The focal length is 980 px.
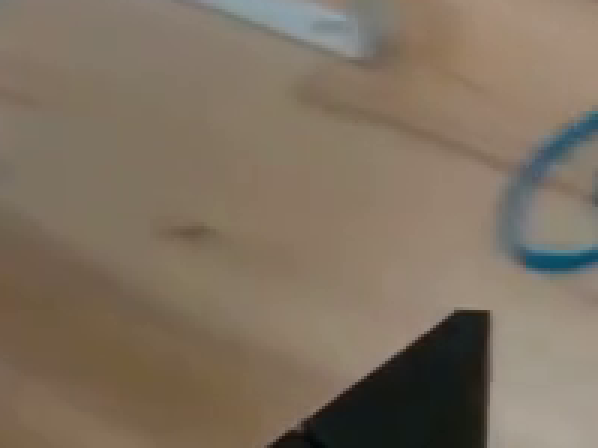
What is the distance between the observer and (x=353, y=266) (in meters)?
0.286

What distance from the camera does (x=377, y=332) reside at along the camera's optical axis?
27.4 cm

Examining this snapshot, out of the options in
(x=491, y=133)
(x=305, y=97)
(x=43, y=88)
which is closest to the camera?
(x=491, y=133)

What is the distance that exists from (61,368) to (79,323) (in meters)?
0.013

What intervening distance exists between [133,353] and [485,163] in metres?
0.112

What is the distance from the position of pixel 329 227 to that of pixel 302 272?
0.016m

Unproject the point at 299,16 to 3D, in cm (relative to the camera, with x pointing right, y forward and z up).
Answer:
(0.1, 33.6, 7.0)

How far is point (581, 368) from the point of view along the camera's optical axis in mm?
252

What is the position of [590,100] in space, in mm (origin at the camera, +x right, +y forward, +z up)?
(89, 291, 38)

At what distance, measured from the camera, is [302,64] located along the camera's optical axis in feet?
1.073

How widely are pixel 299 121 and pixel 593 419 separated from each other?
132 mm

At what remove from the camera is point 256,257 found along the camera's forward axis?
0.297 m

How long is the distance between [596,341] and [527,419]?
0.028 m

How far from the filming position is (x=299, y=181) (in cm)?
30.5

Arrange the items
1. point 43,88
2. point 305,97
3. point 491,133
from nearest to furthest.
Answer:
point 491,133 → point 305,97 → point 43,88

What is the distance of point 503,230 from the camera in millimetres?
278

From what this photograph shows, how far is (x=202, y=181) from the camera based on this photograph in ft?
1.032

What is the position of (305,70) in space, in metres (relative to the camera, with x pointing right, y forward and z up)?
(0.003, 0.325, 0.050)

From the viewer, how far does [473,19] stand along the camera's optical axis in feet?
1.042

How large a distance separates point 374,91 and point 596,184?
0.079 m

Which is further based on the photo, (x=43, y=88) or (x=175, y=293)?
(x=43, y=88)

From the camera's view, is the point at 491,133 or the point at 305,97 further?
the point at 305,97
